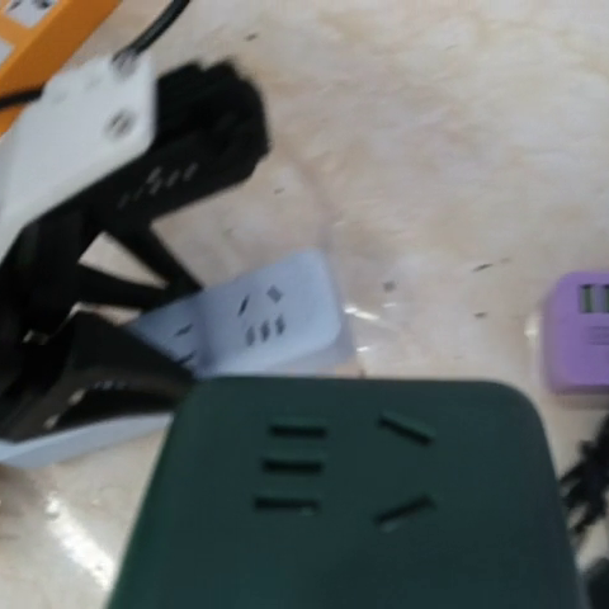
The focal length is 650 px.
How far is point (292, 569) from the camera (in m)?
0.065
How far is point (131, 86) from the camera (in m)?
0.162
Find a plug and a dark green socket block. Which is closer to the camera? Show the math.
Plug: at (27, 38), depth ≈ 34.1 cm
Dark green socket block: at (301, 494), depth ≈ 7.4 cm
Comparison: 7.4 < 34.1
Closer: dark green socket block
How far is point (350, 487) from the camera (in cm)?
7.5
